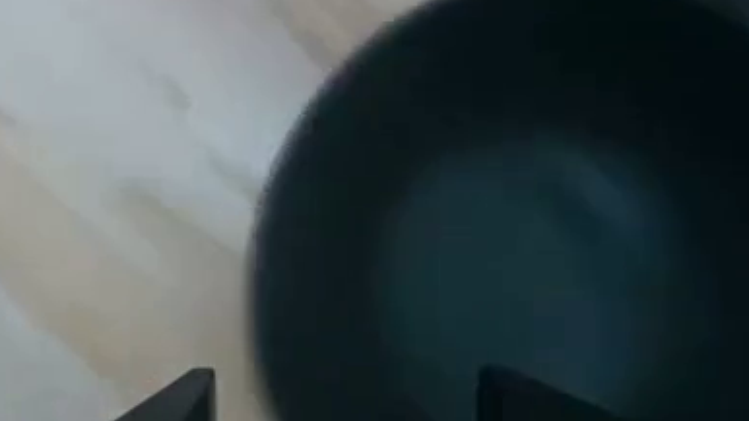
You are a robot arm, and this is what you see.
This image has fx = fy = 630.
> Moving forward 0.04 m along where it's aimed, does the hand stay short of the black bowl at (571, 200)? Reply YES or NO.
YES
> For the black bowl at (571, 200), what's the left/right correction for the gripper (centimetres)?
7.3 cm right or so.
